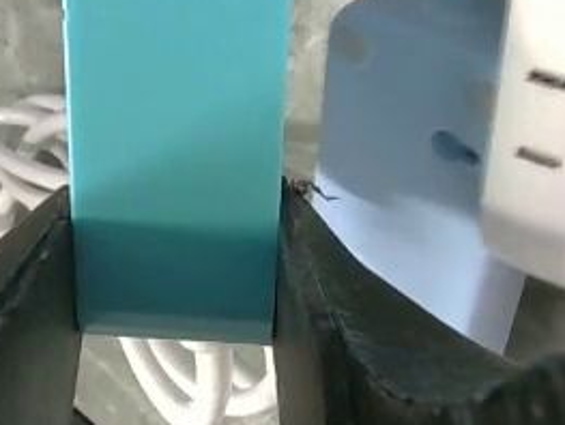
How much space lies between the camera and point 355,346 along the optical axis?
8.3cm

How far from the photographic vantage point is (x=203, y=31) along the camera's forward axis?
111 millimetres

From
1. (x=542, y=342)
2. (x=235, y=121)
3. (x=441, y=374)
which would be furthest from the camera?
(x=542, y=342)

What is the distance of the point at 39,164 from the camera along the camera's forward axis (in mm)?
318

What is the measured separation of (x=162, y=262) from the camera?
0.413ft

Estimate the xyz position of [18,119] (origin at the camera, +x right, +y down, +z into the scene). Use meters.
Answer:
(-0.104, -0.036, 0.321)

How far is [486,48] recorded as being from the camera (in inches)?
5.61

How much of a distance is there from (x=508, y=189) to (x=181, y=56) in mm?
61

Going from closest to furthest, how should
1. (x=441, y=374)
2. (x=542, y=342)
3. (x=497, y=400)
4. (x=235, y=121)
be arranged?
(x=497, y=400) < (x=441, y=374) < (x=235, y=121) < (x=542, y=342)

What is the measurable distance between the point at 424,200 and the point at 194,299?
0.165 feet

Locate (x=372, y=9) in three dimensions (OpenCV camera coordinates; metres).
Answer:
(0.017, -0.038, 0.155)

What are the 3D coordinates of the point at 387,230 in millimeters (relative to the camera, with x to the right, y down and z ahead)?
(20, 3, 165)

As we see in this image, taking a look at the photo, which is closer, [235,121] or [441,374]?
[441,374]

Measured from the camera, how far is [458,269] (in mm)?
159

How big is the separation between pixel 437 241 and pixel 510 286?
0.023 metres

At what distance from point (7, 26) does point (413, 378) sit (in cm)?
27.8

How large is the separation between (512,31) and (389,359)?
2.88 inches

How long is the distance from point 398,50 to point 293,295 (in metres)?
0.064

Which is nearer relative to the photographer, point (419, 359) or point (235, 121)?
point (419, 359)

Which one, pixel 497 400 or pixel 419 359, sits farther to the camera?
pixel 419 359

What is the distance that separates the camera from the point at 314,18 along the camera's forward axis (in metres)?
0.225

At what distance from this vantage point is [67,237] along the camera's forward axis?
0.124 m

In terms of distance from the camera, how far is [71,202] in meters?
0.122
